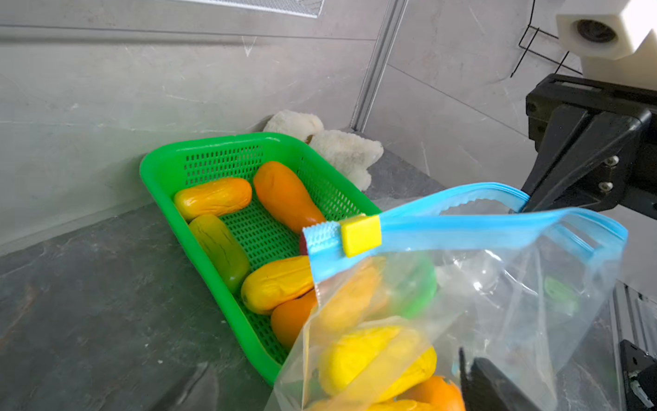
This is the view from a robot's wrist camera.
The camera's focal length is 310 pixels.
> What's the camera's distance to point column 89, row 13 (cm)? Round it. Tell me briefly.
Looks like 35 cm.
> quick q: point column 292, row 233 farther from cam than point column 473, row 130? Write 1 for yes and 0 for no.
0
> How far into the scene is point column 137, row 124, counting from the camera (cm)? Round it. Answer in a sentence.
It's roughly 45 cm from the lens.
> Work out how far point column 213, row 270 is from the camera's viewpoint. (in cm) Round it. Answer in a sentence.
Its depth is about 32 cm.
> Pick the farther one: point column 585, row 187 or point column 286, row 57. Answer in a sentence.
That's point column 286, row 57.
